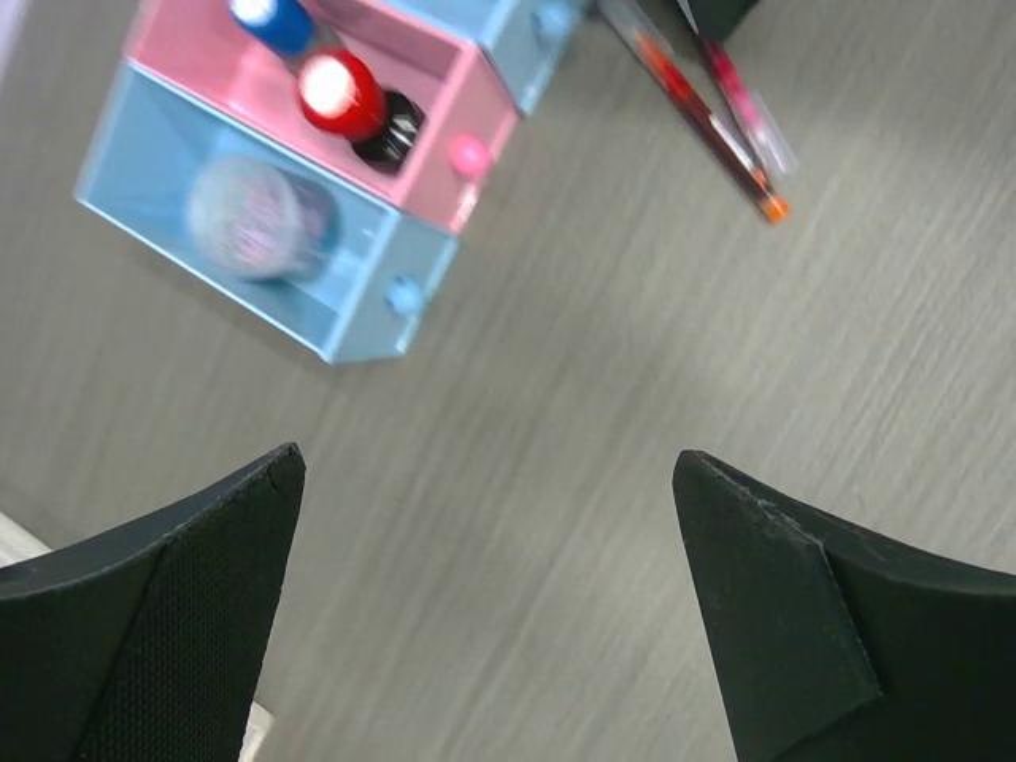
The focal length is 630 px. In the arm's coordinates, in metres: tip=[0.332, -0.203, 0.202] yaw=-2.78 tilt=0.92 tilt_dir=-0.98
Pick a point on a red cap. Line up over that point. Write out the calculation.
Red cap: at (340, 94)
Going straight down, the gripper lands at: (596, 422)
Error right in the image ≈ -0.098 m
Error up in the image ≈ 0.144 m
Image right, in the arm's axes = (cos(yaw), sin(yaw)) = (cos(-2.78), sin(-2.78)) = (-0.935, -0.354)
Image up, in the arm's axes = (-sin(yaw), cos(yaw)) = (0.354, -0.935)
Move = error right × image right + error up × image up = -0.098 × (-0.935, -0.354) + 0.144 × (0.354, -0.935) = (0.143, -0.100) m
Goal = tip + move = (0.332, -0.203) + (0.143, -0.100) = (0.475, -0.303) m
Distance to move = √(0.143² + (-0.100)²) = 0.174 m
Lined up already (within 0.02 m)? 0.174 ≥ 0.02, so no
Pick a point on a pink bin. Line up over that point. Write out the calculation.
Pink bin: at (188, 43)
Going straight down, the gripper lands at: (596, 422)
Error right in the image ≈ -0.207 m
Error up in the image ≈ 0.199 m
Image right, in the arm's axes = (cos(yaw), sin(yaw)) = (cos(-2.78), sin(-2.78)) = (-0.935, -0.354)
Image up, in the arm's axes = (-sin(yaw), cos(yaw)) = (0.354, -0.935)
Move = error right × image right + error up × image up = -0.207 × (-0.935, -0.354) + 0.199 × (0.354, -0.935) = (0.264, -0.113) m
Goal = tip + move = (0.332, -0.203) + (0.264, -0.113) = (0.596, -0.316) m
Distance to move = √(0.264² + (-0.113)²) = 0.287 m
Lined up already (within 0.02 m)? 0.287 ≥ 0.02, so no
